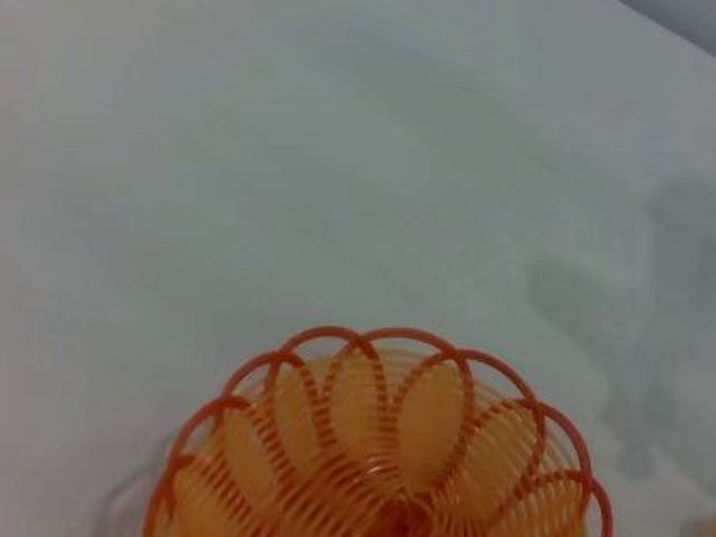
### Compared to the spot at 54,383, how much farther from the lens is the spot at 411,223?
Estimated 15.2 cm.

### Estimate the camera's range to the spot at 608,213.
The camera is 59.5 cm from the spot at 608,213.

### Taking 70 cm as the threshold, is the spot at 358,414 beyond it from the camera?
No

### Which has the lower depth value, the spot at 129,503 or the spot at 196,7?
Should be the spot at 129,503.

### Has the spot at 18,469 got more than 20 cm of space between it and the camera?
Yes

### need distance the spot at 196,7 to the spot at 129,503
Best guess: 33.4 cm.

